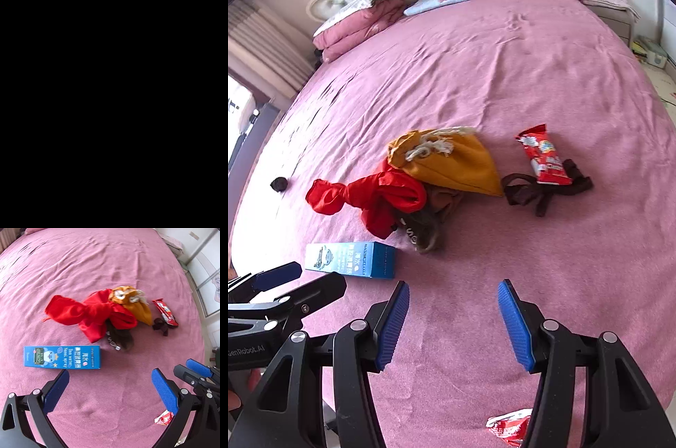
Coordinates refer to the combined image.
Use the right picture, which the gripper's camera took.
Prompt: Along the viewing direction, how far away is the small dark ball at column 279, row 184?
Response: 50.8 centimeters

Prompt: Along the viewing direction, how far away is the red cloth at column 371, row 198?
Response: 23.3 centimeters

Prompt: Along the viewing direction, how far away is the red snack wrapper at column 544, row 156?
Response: 21.7 centimeters

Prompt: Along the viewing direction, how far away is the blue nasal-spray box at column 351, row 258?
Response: 25.7 centimeters

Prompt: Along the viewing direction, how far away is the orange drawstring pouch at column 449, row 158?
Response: 23.3 centimeters

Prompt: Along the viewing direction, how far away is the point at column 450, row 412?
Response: 18.5 centimeters

